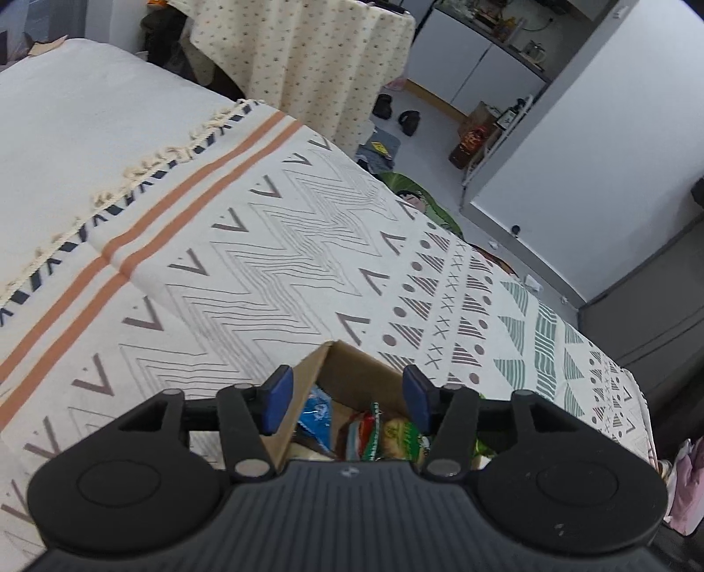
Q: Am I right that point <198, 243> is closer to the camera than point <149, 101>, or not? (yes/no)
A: Yes
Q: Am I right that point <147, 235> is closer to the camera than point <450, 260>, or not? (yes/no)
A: Yes
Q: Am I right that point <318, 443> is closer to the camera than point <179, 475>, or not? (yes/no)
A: No
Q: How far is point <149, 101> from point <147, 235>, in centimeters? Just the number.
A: 31.7
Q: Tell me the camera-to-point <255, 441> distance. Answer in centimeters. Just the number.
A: 7.0
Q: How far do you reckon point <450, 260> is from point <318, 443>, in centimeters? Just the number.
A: 36.4
